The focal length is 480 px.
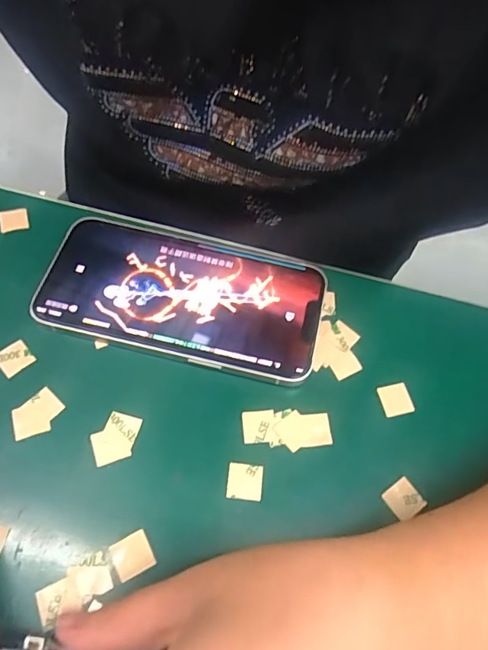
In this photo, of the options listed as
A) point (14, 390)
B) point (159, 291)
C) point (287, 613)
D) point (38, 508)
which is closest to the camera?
point (287, 613)

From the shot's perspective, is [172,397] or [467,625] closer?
[467,625]

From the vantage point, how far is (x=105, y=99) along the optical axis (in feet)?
0.823

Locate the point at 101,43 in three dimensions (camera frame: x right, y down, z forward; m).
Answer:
(-0.066, -0.130, 0.223)

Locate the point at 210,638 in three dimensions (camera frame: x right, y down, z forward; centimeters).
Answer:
(-0.9, 8.7, 13.4)

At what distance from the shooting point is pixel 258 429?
22.9 centimetres

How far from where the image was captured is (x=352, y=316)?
26.4 cm

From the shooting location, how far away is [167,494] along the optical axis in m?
0.212

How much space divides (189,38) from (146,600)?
22.4 cm

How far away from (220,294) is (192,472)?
9.2 centimetres

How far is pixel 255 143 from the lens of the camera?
0.250 metres

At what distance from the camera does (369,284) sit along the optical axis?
0.274 meters

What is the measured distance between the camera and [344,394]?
0.242 m

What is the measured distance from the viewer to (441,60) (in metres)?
0.181

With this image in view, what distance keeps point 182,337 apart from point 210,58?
128mm

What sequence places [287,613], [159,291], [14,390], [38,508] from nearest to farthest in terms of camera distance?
[287,613]
[38,508]
[14,390]
[159,291]

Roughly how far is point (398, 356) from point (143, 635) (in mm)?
173

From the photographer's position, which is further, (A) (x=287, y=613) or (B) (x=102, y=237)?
(B) (x=102, y=237)

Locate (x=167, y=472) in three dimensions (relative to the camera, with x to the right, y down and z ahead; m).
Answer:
(-0.034, 0.066, 0.216)

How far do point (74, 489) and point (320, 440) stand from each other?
11.3 centimetres

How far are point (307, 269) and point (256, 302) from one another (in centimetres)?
3.6

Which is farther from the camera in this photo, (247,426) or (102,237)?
(102,237)

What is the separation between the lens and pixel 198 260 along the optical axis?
264 mm
